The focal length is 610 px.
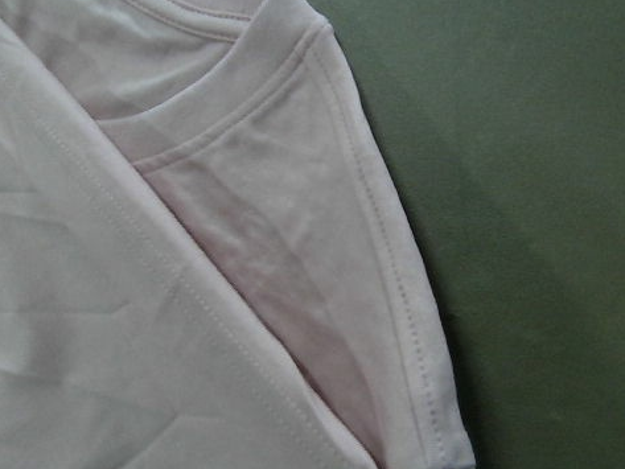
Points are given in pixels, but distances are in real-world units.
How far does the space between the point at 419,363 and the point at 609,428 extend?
0.188 feet

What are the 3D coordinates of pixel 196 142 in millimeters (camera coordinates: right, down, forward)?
(-38, -31, 203)

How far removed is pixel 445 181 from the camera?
182mm

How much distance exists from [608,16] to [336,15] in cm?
8.0

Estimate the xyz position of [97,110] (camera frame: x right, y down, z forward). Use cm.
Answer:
(-7.5, -4.3, 21.4)

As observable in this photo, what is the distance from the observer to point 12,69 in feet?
0.725

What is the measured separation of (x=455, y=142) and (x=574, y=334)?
6.5 centimetres

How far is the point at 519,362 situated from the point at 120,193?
0.136 m

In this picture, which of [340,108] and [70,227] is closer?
[340,108]

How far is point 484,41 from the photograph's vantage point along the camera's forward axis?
17.9 centimetres

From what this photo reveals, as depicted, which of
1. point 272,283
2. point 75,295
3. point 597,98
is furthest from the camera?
point 75,295

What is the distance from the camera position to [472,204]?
179mm

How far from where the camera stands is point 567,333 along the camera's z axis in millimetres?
171

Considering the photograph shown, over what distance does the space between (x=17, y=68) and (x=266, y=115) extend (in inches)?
3.75

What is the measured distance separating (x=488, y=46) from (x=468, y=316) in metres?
0.080

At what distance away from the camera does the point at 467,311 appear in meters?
0.179

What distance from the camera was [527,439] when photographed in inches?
6.83

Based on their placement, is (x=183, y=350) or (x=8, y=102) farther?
(x=8, y=102)

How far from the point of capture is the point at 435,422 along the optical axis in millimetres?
156

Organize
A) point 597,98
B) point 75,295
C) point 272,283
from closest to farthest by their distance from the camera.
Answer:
point 597,98
point 272,283
point 75,295

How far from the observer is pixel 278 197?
0.195m

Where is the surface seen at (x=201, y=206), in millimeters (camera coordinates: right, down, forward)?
(-36, -9, 202)
